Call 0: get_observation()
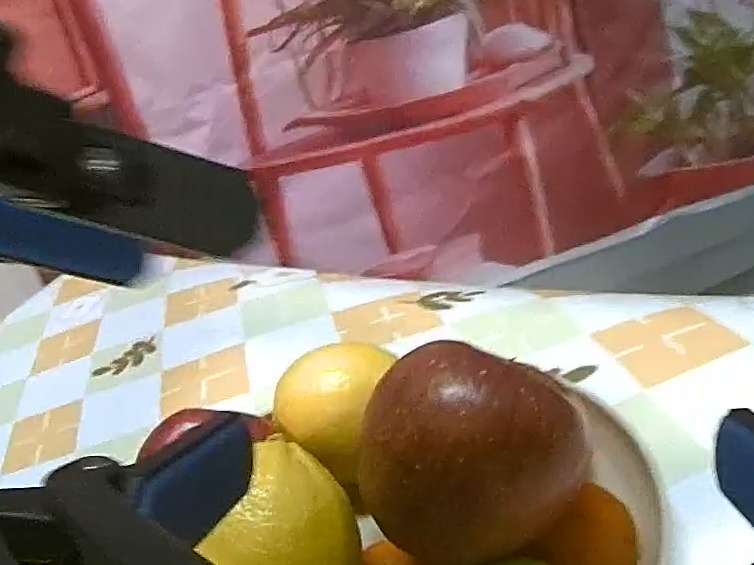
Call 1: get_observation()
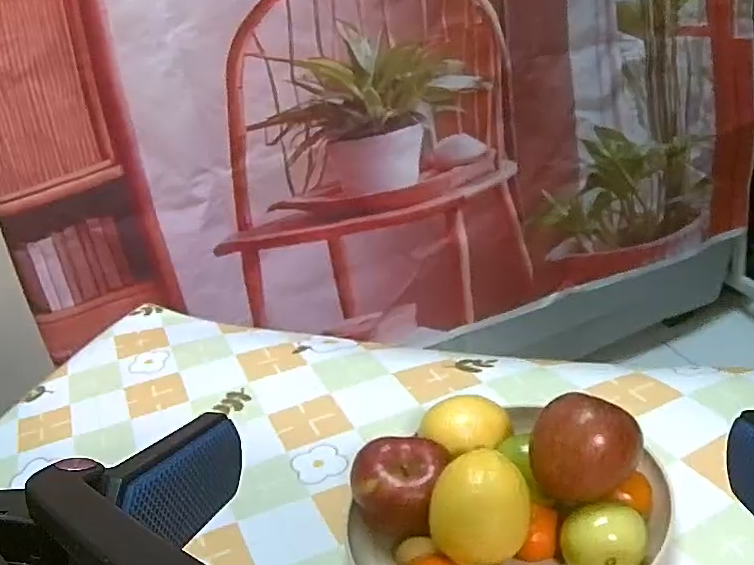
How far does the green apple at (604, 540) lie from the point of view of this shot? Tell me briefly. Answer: The camera is 37.3 centimeters from the green apple at (604, 540).
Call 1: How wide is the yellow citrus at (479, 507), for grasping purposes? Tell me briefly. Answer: About 5.5 centimeters, judging by the image.
